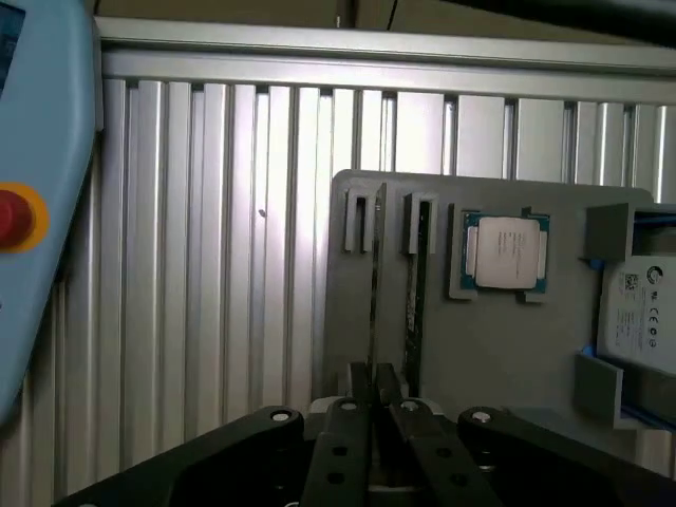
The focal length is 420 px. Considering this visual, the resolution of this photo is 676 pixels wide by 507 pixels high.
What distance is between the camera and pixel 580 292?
0.264 m

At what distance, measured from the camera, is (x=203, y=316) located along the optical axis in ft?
0.858

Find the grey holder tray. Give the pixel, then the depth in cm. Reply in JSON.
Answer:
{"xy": [496, 364], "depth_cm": 26.2}

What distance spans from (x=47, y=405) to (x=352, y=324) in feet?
0.650

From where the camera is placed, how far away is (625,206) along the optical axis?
0.227 m

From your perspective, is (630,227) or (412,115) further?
(412,115)

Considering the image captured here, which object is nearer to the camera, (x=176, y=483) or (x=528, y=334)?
(x=176, y=483)

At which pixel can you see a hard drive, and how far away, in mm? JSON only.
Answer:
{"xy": [642, 316], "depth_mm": 225}

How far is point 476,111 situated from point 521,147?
3.7cm

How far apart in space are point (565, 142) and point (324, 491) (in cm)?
27.9

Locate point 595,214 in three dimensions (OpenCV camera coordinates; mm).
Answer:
(158, -27, 252)

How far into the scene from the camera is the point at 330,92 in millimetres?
265

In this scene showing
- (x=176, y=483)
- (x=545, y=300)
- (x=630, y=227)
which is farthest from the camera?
(x=545, y=300)

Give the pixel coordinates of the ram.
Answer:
(374, 285)

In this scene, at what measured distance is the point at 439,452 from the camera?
86 millimetres

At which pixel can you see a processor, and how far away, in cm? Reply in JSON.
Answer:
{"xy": [507, 254], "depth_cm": 24.7}

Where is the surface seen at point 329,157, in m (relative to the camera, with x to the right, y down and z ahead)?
(-0.005, -0.064, 0.264)

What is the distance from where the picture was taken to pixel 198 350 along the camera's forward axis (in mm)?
262

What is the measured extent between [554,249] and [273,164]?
18.1cm

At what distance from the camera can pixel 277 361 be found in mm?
264

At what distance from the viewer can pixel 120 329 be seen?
259 millimetres
